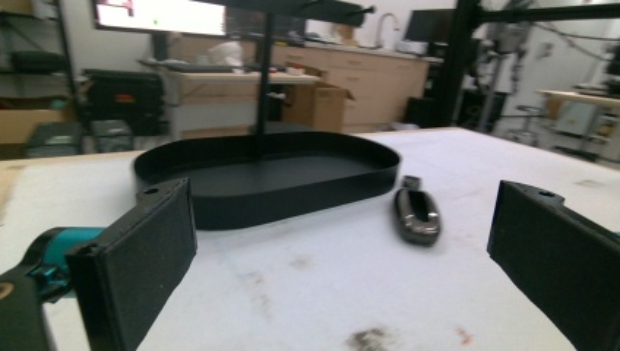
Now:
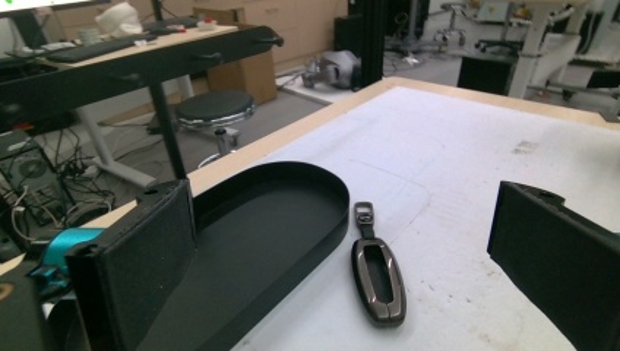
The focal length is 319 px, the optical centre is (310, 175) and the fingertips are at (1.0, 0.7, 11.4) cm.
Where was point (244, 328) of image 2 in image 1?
[284, 213]
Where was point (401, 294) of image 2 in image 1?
[438, 222]
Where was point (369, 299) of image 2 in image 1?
[405, 215]
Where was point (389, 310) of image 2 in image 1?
[424, 225]
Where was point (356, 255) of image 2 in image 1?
[399, 196]
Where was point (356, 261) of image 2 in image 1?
[398, 199]
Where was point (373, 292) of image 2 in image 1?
[411, 214]
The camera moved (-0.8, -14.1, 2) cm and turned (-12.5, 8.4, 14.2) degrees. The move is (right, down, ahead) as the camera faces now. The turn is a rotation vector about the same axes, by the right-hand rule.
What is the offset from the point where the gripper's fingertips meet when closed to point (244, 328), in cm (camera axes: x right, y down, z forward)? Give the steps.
Same point in image 1: (284, 213)
Lens distortion: small
Corrected for the turn = (284, 213) rotated by (12.5, -8.4, -14.2) degrees = (238, 155)
Parallax in y = 155 − 328 = -173 px
Pixels from centre = 155 − 175 = -20 px
Depth = (focal length × move down − pixels from centre × move ahead) ÷ parallax = (319 × (-14.1) − (-20) × 2) ÷ (-173) = (-4497.9 − (-40)) ÷ (-173) = -4457.9 ÷ (-173) = 25.8 cm
Right of the camera = (x − centre x) × depth ÷ focal length = (244 − 310) × 25.8 ÷ 319 = -5.3 cm
Down from the camera = (y − centre y) × depth ÷ focal length = (328 − 175) × 25.8 ÷ 319 = 12.4 cm
Offset = (right, down, depth) − fingertips = (-5.3, 12.4, 25.8) − (1.0, 0.7, 11.4) = (-6.3, 11.7, 14.4) cm
Between the fingers? no
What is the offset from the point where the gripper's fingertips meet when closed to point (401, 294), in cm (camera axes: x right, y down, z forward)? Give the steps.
Same point in image 1: (438, 222)
Lens distortion: small
Corrected for the turn = (438, 222) rotated by (12.5, -8.4, -14.2) degrees = (386, 126)
Parallax in y = 126 − 294 = -168 px
Pixels from centre = 126 − 175 = -49 px
Depth = (focal length × move down − pixels from centre × move ahead) ÷ parallax = (319 × (-14.1) − (-49) × 2) ÷ (-168) = (-4497.9 − (-98)) ÷ (-168) = -4399.9 ÷ (-168) = 26.2 cm
Right of the camera = (x − centre x) × depth ÷ focal length = (401 − 310) × 26.2 ÷ 319 = 7.5 cm
Down from the camera = (y − centre y) × depth ÷ focal length = (294 − 175) × 26.2 ÷ 319 = 9.8 cm
Offset = (right, down, depth) − fingertips = (7.5, 9.8, 26.2) − (1.0, 0.7, 11.4) = (6.5, 9.1, 14.8) cm
Between the fingers? no
